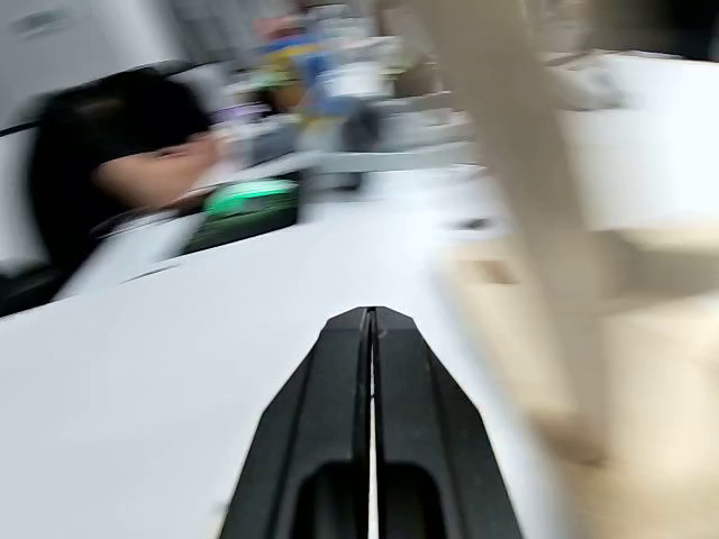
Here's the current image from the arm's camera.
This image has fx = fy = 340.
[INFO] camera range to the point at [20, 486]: 25.4 cm
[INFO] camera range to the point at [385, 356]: 6.9 cm
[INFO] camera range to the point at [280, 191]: 62.3 cm
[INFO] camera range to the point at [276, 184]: 63.1 cm
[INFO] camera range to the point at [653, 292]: 24.2 cm
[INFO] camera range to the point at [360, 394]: 6.3 cm
